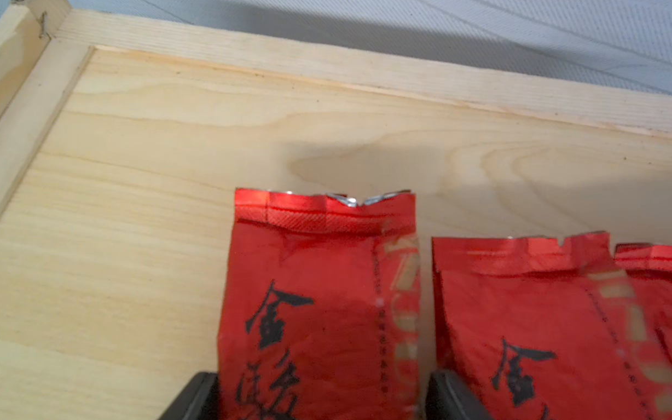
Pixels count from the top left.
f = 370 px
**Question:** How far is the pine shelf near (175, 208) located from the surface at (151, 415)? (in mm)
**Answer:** I get 60 mm.

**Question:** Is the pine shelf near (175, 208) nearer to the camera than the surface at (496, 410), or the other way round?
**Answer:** Should be the surface at (496, 410).

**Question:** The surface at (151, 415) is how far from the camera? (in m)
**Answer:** It's 0.106 m away.

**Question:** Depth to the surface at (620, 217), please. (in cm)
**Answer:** Its depth is about 14.2 cm.

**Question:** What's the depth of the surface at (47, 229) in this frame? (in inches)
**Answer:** Maybe 4.8 in.

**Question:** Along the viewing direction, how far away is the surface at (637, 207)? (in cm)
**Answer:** I'd estimate 14.4 cm.

